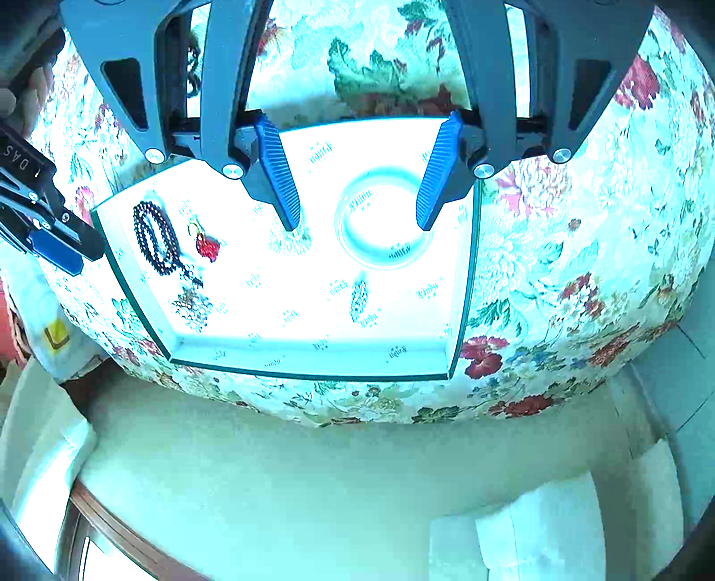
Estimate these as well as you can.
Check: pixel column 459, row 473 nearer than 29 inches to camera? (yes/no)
yes
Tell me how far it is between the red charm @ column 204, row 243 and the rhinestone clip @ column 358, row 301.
5.5 inches
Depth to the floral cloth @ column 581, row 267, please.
7.4 inches
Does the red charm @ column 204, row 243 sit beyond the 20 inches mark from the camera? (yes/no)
no
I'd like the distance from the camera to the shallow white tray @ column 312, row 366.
10.3 inches
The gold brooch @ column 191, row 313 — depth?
9.7 inches
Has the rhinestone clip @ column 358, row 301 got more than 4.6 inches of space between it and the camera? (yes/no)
yes
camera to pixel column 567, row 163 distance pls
5.5 inches
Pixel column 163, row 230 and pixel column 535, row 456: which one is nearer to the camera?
pixel column 163, row 230
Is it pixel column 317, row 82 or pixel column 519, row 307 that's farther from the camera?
pixel column 519, row 307
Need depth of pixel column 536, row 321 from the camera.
9.0 inches
